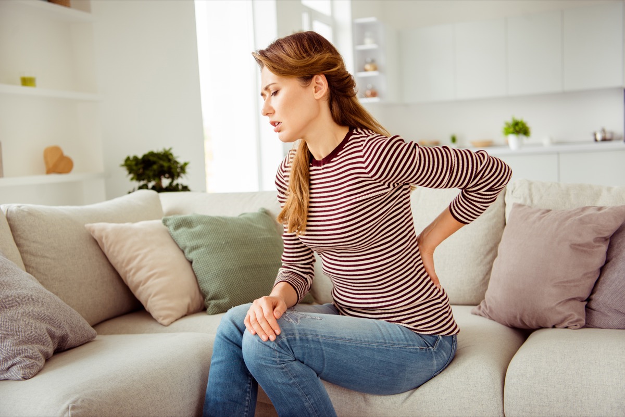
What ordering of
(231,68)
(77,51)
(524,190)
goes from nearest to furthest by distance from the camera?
(524,190), (77,51), (231,68)

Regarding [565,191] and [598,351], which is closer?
[598,351]

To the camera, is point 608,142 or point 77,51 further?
point 608,142

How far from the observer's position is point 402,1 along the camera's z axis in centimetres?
706

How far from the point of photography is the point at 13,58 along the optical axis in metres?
3.12

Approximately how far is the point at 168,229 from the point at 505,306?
126cm

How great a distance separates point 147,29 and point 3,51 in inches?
43.5

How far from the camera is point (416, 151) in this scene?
1.37 m

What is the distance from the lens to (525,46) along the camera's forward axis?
626cm

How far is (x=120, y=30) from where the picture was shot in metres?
3.74

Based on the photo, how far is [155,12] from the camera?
4020 millimetres

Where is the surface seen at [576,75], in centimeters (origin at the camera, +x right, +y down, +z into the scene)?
(277, -140, 611)

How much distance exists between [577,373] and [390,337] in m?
0.48

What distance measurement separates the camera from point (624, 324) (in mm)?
1715

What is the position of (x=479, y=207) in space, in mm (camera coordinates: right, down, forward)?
(431, -3, 1496)

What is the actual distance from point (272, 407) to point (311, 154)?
821mm

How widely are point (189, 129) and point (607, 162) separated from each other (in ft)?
13.1

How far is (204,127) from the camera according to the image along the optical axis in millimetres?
4746

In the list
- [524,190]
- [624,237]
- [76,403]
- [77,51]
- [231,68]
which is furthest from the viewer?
[231,68]

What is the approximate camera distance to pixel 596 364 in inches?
57.5

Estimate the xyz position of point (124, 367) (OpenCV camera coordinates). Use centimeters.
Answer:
(-48, 41, 149)

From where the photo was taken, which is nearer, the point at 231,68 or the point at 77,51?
the point at 77,51

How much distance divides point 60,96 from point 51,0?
545 mm
